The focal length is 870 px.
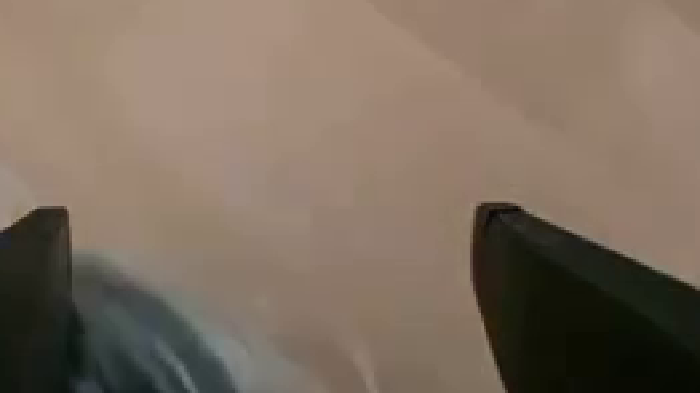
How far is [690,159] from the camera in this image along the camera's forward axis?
157 mm

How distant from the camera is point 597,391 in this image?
87mm

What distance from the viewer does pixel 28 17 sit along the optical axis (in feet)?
0.47

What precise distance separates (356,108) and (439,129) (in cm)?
1.4

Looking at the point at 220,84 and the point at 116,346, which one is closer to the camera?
the point at 116,346

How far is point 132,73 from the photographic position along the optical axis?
143 mm

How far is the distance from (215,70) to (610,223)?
0.226ft

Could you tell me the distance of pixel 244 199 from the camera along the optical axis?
0.457ft

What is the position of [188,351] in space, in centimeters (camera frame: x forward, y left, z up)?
(12.6, 2.4, -2.2)

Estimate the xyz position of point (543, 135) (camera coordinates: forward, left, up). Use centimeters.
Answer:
(15.3, -3.2, 1.1)

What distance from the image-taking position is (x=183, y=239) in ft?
0.44

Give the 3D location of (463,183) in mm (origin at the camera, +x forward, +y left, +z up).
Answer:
(148, -18, 3)

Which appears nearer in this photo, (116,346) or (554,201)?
(116,346)

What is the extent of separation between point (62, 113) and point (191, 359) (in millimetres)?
46

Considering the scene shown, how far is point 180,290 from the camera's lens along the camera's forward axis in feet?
0.43

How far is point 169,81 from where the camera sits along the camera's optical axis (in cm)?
14.4

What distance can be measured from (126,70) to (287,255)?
0.04m

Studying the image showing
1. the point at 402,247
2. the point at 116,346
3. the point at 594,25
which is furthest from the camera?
the point at 594,25

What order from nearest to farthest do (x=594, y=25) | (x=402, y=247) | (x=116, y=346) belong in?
(x=116, y=346)
(x=402, y=247)
(x=594, y=25)

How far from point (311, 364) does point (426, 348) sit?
0.058ft

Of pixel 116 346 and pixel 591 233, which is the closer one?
pixel 116 346

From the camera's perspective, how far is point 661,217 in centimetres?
15.2

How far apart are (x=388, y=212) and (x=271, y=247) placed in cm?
2.0
